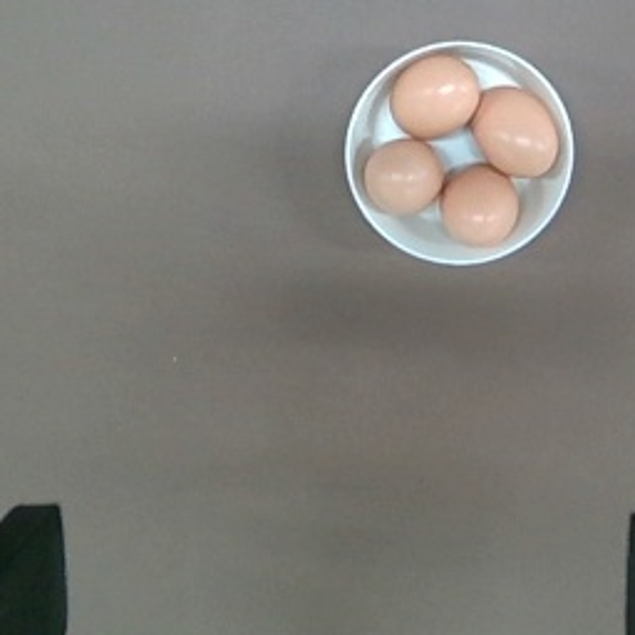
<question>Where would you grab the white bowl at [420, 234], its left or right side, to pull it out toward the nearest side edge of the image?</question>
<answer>Right.</answer>
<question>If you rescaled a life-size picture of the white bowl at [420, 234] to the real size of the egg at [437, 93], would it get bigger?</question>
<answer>No.</answer>
